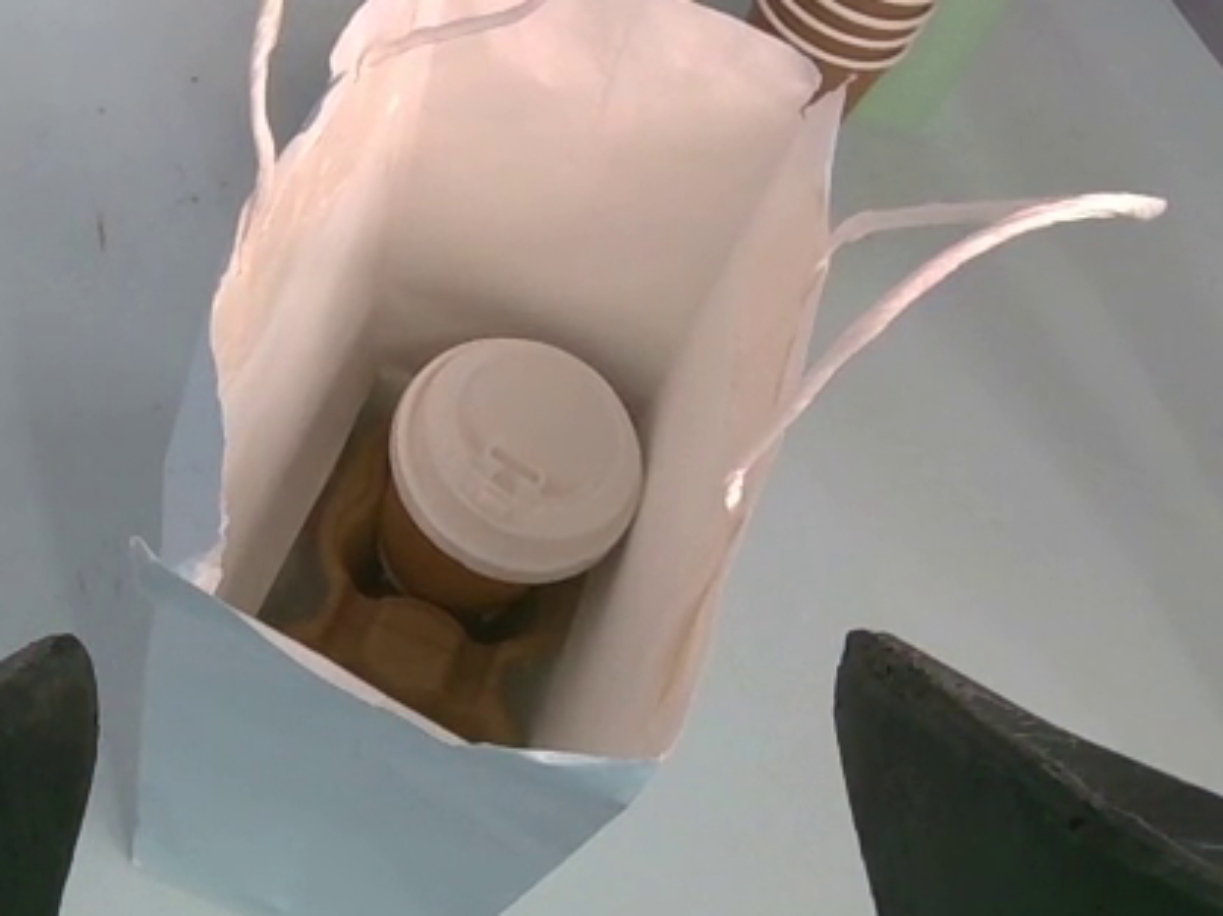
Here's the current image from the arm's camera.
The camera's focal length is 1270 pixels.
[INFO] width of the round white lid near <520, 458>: 3.5 inches
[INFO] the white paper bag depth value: 16.1 inches
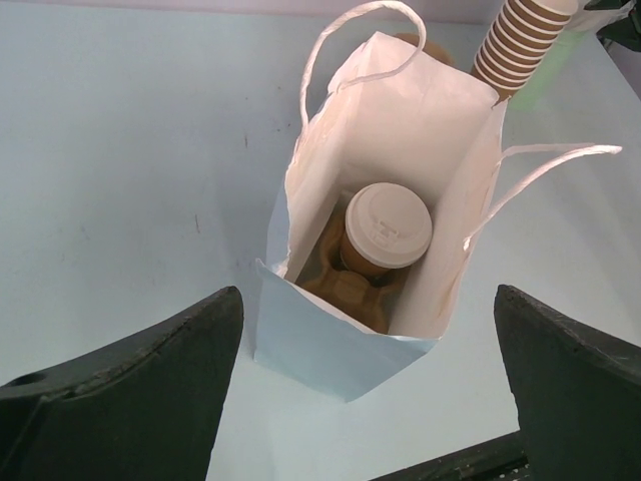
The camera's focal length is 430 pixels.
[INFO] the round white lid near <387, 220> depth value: 16.7 inches
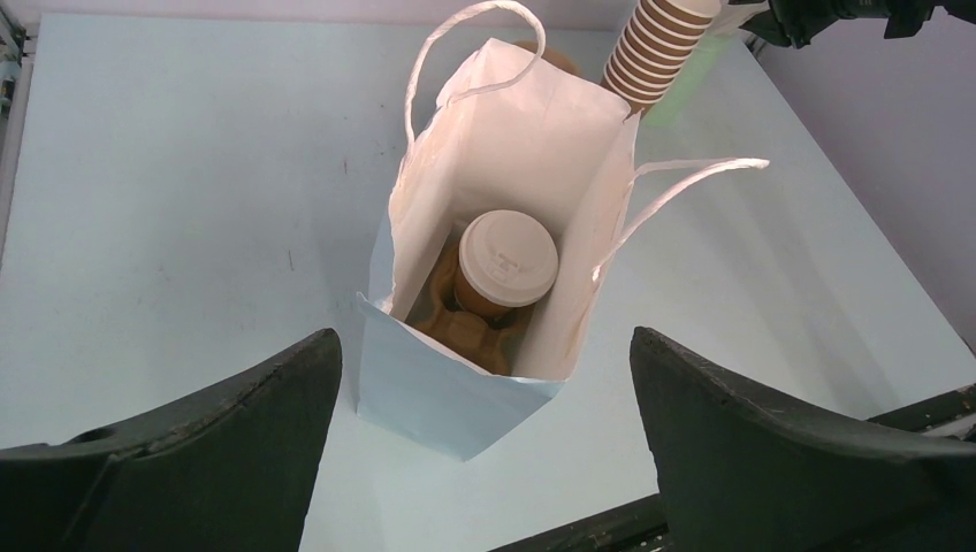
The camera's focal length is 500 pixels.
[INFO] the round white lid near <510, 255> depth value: 16.8 inches
